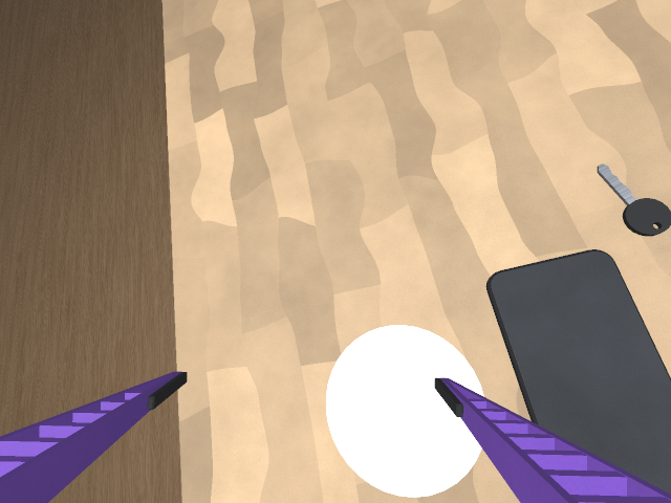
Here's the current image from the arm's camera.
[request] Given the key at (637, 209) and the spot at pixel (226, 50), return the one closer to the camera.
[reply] key at (637, 209)
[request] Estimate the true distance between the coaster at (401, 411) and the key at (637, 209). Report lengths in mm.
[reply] 181
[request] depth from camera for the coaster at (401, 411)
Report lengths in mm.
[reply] 195
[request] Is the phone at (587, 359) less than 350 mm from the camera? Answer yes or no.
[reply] Yes.
